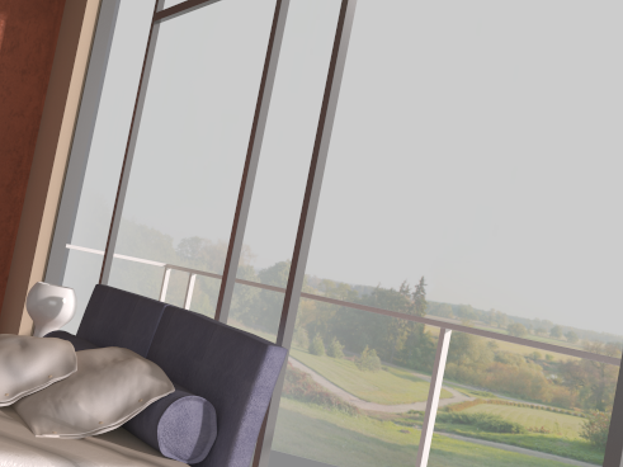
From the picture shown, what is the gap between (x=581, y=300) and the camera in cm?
2269

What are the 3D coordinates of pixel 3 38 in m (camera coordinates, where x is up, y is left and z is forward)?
(1.29, 2.03, 7.22)

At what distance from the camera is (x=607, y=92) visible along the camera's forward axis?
75.2 feet

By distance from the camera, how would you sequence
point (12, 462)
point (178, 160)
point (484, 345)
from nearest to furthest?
point (12, 462) < point (484, 345) < point (178, 160)

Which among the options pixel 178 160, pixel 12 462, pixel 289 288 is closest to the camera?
pixel 12 462

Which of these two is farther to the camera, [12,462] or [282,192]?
[282,192]

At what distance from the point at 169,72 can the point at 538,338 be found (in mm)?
9609

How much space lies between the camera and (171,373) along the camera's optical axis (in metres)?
3.60

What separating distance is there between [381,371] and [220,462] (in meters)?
20.3

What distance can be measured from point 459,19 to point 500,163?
311 cm

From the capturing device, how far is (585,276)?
22.7 m

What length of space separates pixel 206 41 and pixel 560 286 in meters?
9.07

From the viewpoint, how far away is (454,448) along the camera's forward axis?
901 inches

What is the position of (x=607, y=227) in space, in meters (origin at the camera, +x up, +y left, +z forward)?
(0.13, -5.71, 22.70)

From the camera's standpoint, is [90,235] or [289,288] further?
[90,235]

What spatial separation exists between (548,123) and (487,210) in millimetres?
2091

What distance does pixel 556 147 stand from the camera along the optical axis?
2301 centimetres

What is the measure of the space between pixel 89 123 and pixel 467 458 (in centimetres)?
1730

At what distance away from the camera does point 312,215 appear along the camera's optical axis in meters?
4.07

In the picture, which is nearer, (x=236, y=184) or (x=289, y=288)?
(x=289, y=288)

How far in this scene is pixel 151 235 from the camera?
24.5 m

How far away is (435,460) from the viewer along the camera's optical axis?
23.0 m

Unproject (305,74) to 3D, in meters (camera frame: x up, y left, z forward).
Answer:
(3.41, 0.14, 24.13)
